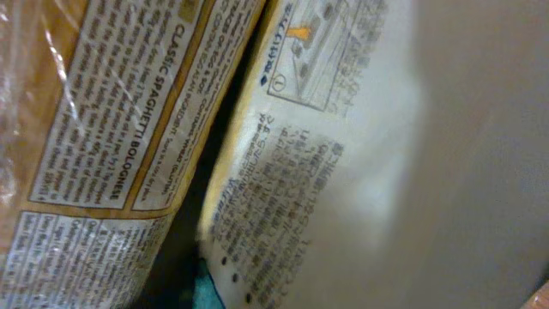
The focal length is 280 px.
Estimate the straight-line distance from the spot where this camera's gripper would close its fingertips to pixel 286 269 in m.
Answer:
0.023

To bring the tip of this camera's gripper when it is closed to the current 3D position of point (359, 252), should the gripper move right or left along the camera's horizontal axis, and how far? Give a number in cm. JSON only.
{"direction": "right", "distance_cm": 2.1}

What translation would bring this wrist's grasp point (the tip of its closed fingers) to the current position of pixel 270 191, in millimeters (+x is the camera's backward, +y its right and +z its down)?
(16, 0, -23)

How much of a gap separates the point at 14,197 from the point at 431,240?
94 millimetres

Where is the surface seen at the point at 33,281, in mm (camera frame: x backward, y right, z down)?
(-70, -61, 32)

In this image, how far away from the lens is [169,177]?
0.256 feet

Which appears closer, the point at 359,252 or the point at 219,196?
the point at 359,252

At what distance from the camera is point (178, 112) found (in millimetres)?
71

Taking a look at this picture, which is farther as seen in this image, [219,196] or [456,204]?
[219,196]

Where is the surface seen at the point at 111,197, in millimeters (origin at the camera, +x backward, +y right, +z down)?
(-70, -41, 11)

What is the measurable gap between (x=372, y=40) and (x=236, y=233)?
0.065 metres

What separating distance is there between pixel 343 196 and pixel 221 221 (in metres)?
0.041

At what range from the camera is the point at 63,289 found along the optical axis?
0.244ft

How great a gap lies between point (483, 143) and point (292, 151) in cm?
4.4

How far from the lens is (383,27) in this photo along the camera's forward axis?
67 millimetres

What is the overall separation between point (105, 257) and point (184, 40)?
2.44 inches

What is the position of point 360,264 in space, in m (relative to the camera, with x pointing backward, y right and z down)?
(-0.066, 0.020, 0.026)

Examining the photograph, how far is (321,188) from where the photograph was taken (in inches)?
2.82

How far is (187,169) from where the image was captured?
0.272 feet

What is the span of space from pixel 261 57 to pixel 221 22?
16mm

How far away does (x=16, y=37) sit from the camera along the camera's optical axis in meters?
0.052

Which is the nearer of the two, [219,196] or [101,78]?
[101,78]

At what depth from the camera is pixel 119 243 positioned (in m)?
0.077

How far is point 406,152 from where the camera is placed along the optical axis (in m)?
0.064
